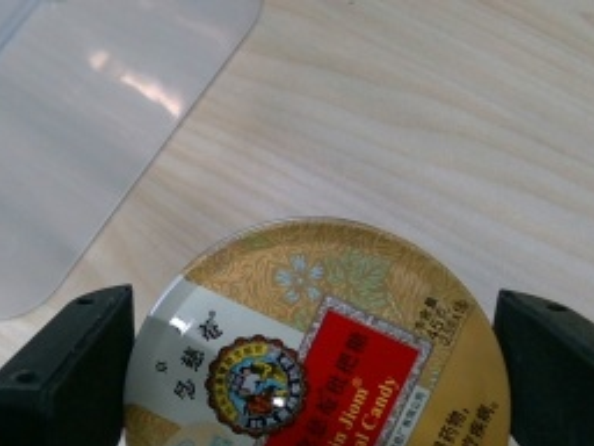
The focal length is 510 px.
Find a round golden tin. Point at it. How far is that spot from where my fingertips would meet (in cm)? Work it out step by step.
Where the fingertips would meet: at (301, 307), depth ≈ 11.2 cm
Round golden tin: at (319, 409), depth ≈ 7.6 cm
Forward = object depth - fingertip depth = 7.6 - 11.2 = -3.6 cm
Right of the fingertips ≈ 0.0 cm
Down from the fingertips ≈ 1.3 cm
Total distance = sqrt(forward^2 + right^2 + down^2) = sqrt((-3.6)^2 + 0.0^2 + 1.3^2) = 3.8 cm
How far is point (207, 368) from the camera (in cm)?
7.7
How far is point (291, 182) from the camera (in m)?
0.185
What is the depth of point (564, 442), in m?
0.073
